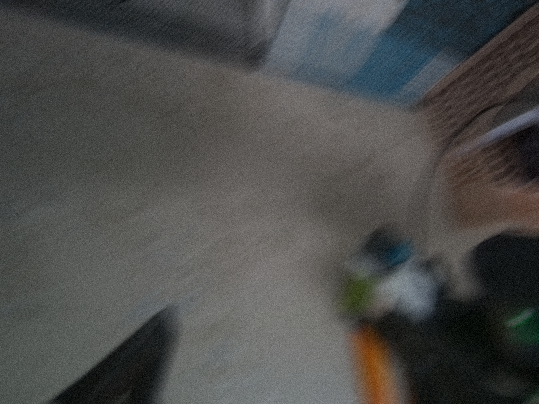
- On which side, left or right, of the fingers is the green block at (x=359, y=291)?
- Right, I think.
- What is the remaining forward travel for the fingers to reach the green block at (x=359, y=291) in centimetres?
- 16.0 centimeters along the approach axis.
